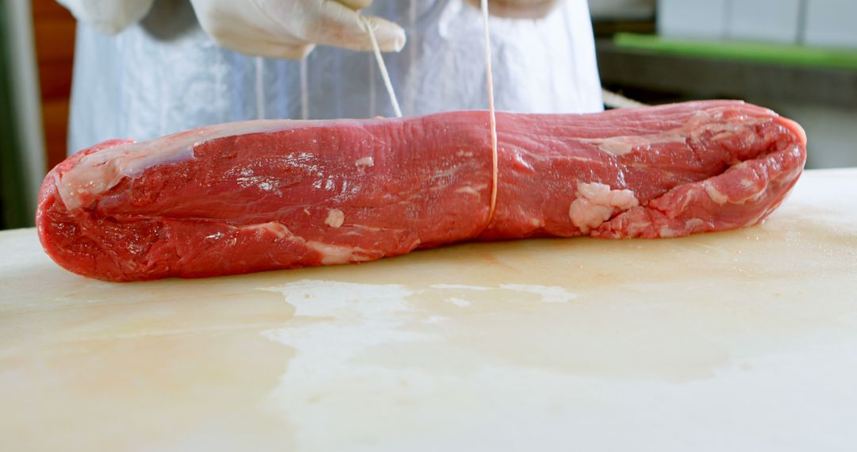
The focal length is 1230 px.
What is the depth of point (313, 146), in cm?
69.6
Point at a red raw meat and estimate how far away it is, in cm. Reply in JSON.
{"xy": [407, 189], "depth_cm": 70.4}
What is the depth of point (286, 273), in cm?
68.9
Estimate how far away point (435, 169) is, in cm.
70.8
